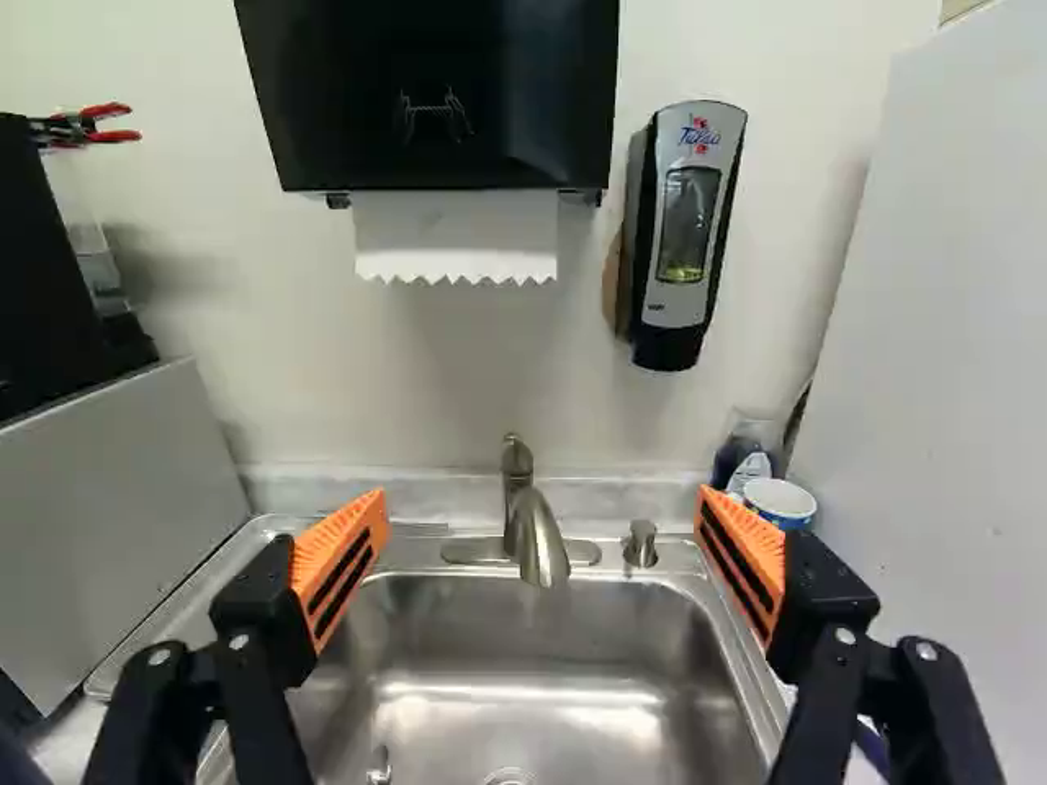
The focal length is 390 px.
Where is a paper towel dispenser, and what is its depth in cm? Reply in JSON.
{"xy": [404, 94], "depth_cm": 30.1}
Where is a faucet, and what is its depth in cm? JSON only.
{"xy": [532, 540], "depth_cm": 39.8}
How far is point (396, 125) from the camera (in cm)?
31.1
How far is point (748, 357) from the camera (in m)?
0.595
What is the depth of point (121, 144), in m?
0.511
